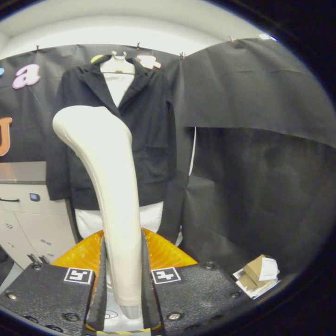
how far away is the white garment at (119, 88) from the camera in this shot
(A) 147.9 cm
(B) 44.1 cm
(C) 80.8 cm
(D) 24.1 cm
(B)
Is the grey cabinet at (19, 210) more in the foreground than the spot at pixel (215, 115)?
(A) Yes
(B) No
(A)
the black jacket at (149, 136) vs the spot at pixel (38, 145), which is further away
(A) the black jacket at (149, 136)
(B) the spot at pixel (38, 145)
(B)
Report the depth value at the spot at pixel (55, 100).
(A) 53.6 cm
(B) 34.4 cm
(B)
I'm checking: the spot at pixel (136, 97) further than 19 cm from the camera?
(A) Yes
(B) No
(A)
